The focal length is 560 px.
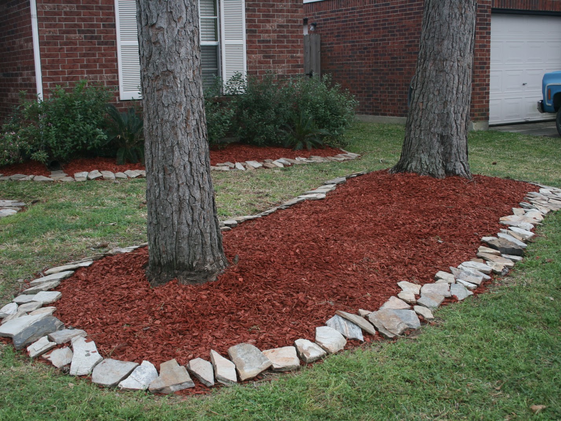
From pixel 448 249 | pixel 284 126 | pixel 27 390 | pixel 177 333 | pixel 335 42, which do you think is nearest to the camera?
pixel 27 390

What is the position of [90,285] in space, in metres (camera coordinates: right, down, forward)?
(-1.35, 0.53, 3.97)

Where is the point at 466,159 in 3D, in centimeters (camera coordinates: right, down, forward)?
(211, -57, 634)

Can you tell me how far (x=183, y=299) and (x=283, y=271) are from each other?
0.79 meters

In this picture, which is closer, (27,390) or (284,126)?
(27,390)

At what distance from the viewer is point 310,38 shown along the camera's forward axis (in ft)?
51.2

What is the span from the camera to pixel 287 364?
302 cm

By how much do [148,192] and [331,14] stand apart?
42.9 feet

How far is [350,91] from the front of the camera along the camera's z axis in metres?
15.3

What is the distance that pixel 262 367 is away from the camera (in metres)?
2.97

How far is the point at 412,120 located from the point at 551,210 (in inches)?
69.1

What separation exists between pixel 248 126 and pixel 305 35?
744cm

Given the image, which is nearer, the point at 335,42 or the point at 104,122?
the point at 104,122

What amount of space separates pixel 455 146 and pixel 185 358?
4.30 meters

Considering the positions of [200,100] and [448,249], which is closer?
[200,100]

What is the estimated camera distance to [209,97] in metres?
9.21

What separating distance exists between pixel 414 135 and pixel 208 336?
12.8 feet

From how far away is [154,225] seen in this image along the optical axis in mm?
3770

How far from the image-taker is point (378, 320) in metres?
3.47

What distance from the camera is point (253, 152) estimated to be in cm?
940

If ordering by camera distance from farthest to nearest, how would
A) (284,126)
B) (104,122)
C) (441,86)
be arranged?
(284,126), (104,122), (441,86)

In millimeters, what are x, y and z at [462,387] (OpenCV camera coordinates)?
(910, 884, 2787)

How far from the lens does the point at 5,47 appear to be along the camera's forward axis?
32.3 feet
